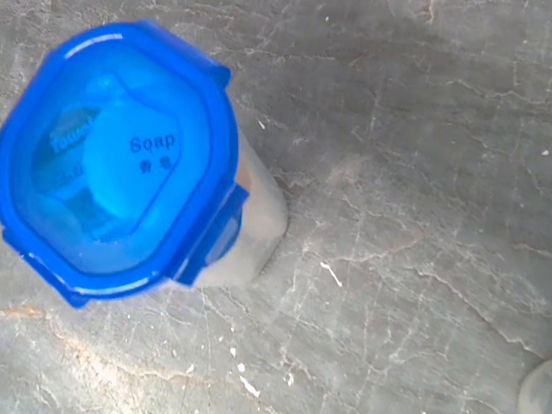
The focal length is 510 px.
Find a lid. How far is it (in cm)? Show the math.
Position in the image: (119, 196)
Edge pixels: (98, 27), (133, 292)
Size in the image = sqrt((133 - 98)^2 + (292 - 27)^2) = 267 px
Real size: about 8.6 cm
Distance from the camera = focal length * real size / size in the image = 510 * 8.6 / 267 = 16.4 cm
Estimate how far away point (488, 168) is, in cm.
26.5
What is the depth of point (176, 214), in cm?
15.3
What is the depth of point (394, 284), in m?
0.268
